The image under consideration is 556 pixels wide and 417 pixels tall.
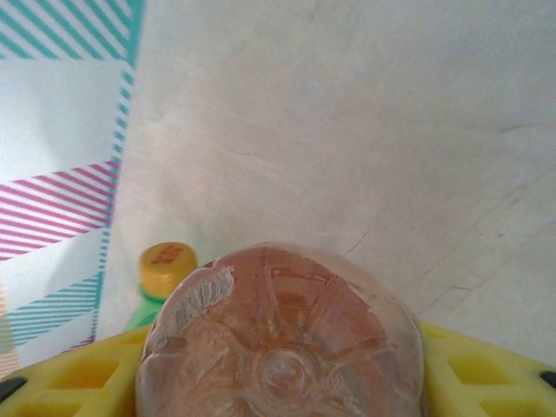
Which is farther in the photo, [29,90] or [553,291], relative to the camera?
[29,90]

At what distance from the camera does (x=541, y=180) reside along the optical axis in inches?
3.68

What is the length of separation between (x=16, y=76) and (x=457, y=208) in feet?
0.727

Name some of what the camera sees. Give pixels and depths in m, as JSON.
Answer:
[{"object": "brown bottle", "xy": [279, 334], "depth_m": 0.063}]

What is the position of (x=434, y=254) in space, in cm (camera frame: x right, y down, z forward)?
(5.7, 1.6, 11.9)

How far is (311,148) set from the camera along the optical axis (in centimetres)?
13.8

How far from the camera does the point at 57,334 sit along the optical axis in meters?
0.427

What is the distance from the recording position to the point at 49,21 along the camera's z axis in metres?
0.173

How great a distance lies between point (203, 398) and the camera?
0.060 m

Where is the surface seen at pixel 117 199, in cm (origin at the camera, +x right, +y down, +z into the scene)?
(-12.3, -0.8, 26.8)

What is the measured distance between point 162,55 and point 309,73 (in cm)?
9.2

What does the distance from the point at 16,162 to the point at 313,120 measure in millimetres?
200

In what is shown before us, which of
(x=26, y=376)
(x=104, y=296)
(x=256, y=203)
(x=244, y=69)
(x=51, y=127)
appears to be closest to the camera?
(x=26, y=376)

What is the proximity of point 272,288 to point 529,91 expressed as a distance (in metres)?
0.085

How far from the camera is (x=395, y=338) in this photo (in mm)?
65

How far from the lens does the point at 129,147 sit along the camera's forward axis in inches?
9.05

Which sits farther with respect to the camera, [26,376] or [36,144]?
[36,144]

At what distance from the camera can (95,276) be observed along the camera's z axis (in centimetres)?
38.7
